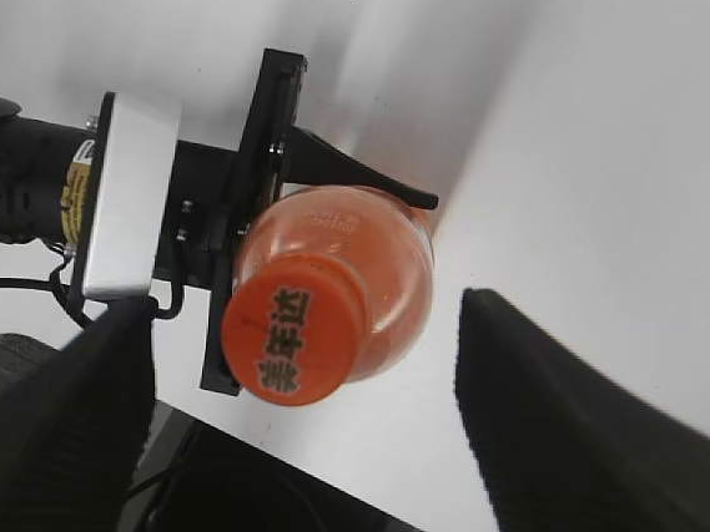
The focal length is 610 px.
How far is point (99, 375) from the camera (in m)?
0.09
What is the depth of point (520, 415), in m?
0.09
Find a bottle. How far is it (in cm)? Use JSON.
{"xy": [328, 307], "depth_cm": 12.6}
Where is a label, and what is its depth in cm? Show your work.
Pixel: (74, 196)
Endpoints: (66, 241), (82, 142)
Apparent size = sqrt((82 - 66)^2 + (241 - 142)^2) = 100 px
Actual size: about 4.5 cm
Distance from the camera = focal length * actual size / apparent size = 610 * 4.5 / 100 = 27.4 cm
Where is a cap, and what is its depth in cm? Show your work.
Pixel: (295, 323)
Endpoints: (260, 396), (330, 257)
Apparent size = sqrt((330 - 260)^2 + (396 - 257)^2) = 156 px
Actual size: about 3.3 cm
Distance from the camera = focal length * actual size / apparent size = 610 * 3.3 / 156 = 12.9 cm
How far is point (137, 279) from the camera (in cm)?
20.6
